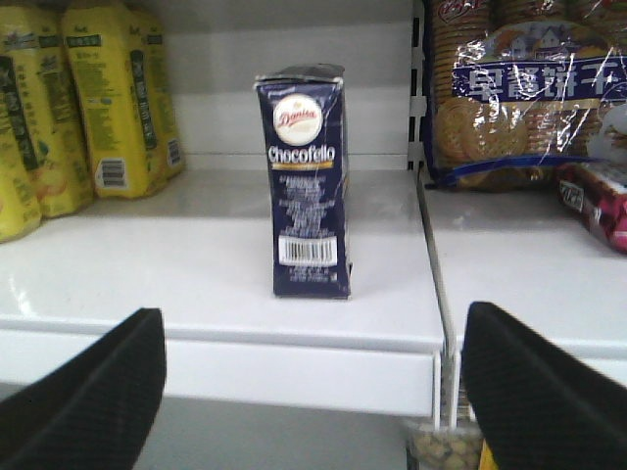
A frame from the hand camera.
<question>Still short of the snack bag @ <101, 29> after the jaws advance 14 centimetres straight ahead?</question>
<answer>Yes.</answer>
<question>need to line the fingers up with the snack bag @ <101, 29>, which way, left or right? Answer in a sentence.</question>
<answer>Horizontally, the snack bag @ <101, 29> is offset from the gripper to the left.</answer>
